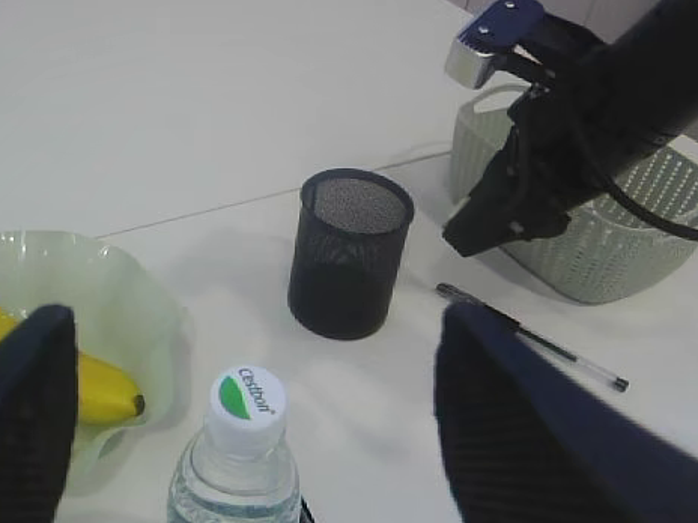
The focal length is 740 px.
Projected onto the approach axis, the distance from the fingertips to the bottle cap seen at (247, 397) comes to 14 cm.
